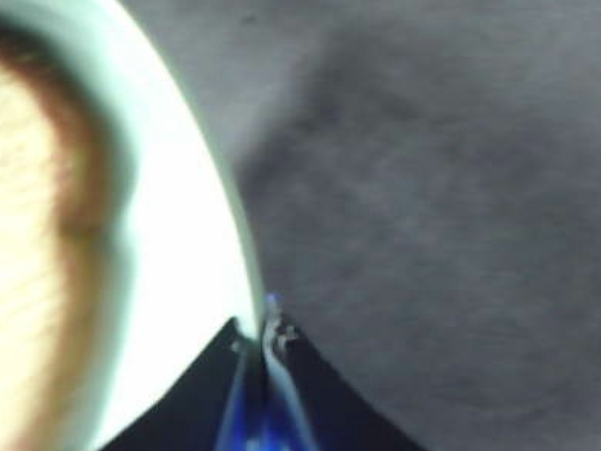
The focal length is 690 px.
1. Where along the depth axis is the plate @ (184, 187), counting from the camera (cm)?
It's 15.1 cm away.
2. Between the spot at (367, 91) and the spot at (118, 289), how far is it (cm)?
~21.3 cm
3. For the spot at (423, 37) and the spot at (16, 178), which is farther from the camera?
That's the spot at (423, 37).
4. Tell me which of the spot at (118, 289) and the spot at (367, 91) is more distant from the lens.
The spot at (367, 91), it's more distant.
5. The spot at (304, 11) from the spot at (204, 102), distance (cm)?
About 7.3 cm apart.
6. So how far away from us is the spot at (304, 11) in this picture (cm)?
Estimated at 37.0 cm.
7. Less than 80 cm between the lens and the spot at (374, 287)?
Yes.
